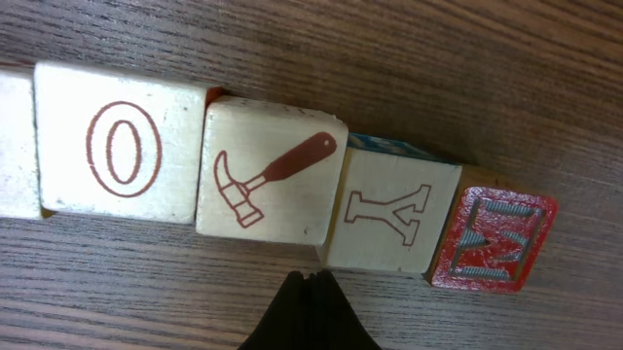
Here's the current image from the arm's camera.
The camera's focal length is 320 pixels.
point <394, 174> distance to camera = 7.5 centimetres
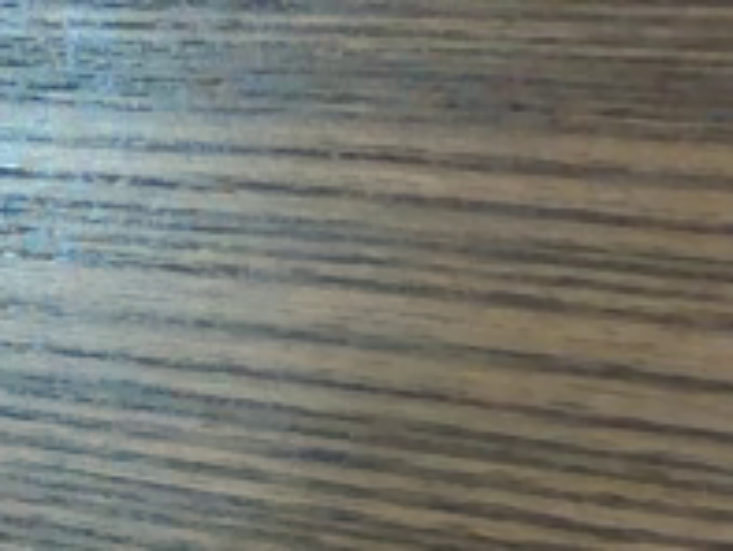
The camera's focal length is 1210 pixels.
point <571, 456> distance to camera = 8.9 centimetres
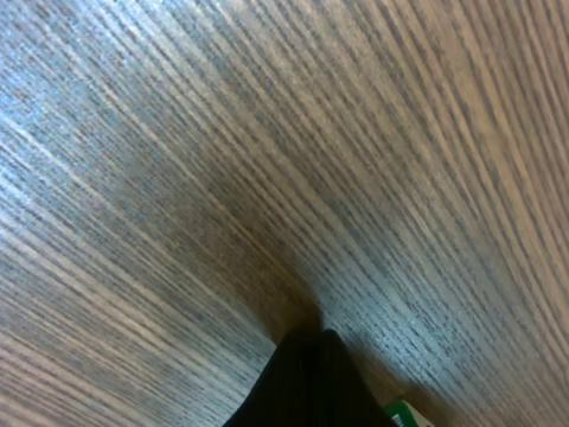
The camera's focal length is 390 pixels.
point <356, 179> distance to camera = 8.6 centimetres
